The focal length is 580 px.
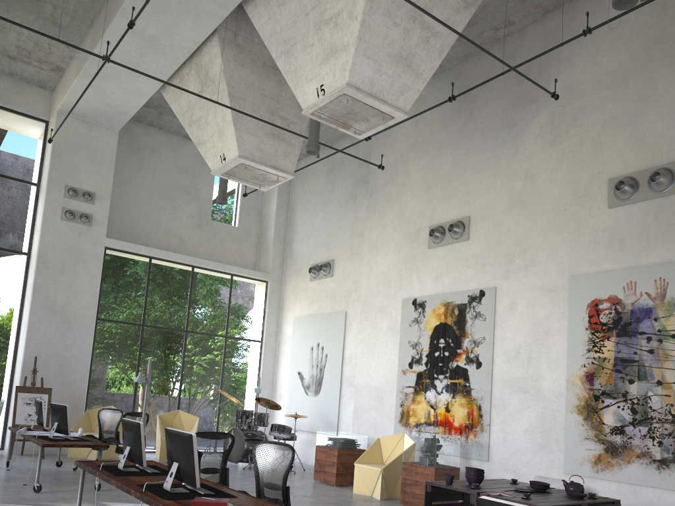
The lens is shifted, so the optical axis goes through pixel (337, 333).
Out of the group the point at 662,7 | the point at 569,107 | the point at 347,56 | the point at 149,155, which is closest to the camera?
the point at 347,56

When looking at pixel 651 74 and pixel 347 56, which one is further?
pixel 651 74

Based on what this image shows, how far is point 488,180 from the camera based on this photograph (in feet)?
34.8

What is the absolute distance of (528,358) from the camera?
9.44 meters

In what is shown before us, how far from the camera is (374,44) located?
7.77 metres

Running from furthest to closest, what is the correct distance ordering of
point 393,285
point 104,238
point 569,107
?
point 104,238, point 393,285, point 569,107

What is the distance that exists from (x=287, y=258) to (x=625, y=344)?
1048 cm

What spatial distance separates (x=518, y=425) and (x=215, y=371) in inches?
1062

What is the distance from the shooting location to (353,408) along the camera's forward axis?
12.8m

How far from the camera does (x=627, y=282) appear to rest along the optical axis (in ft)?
27.2

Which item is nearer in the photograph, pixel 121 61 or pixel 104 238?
pixel 121 61

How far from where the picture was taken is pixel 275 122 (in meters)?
10.8

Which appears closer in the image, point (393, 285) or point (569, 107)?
point (569, 107)

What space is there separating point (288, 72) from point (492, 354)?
567 cm

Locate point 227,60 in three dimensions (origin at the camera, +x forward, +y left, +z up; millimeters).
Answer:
(10205, 1934, 4806)

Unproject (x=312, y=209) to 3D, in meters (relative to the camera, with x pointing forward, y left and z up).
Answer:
(16.09, 0.71, 3.44)

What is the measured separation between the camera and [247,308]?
39490 millimetres

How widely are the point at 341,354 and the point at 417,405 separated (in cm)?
332

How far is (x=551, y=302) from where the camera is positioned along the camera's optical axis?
925 centimetres

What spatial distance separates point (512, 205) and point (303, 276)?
715 cm

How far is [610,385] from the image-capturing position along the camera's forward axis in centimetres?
830

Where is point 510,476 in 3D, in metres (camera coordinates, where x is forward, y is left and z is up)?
(9.43, -2.82, -2.32)

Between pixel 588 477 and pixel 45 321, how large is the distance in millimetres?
11403
